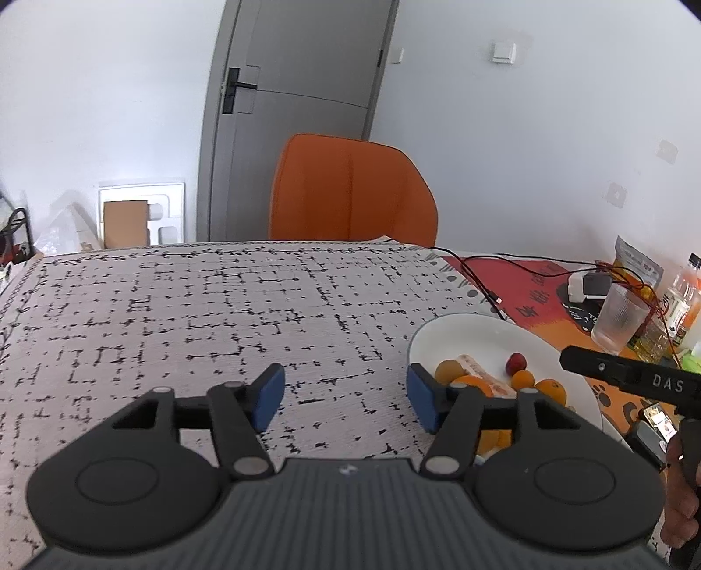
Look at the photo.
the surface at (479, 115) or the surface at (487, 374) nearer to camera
The surface at (487, 374)
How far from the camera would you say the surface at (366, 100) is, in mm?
1552 millimetres
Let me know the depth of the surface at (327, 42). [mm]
1289 millimetres
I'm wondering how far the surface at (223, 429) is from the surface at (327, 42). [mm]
1778 millimetres
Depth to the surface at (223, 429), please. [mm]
70 millimetres
